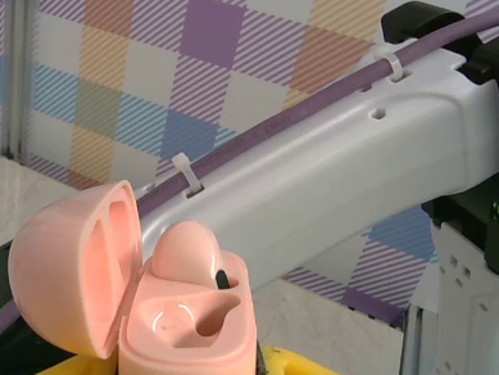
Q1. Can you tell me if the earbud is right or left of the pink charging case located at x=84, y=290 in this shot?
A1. Right.

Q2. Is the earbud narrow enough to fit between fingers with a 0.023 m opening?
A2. Yes.

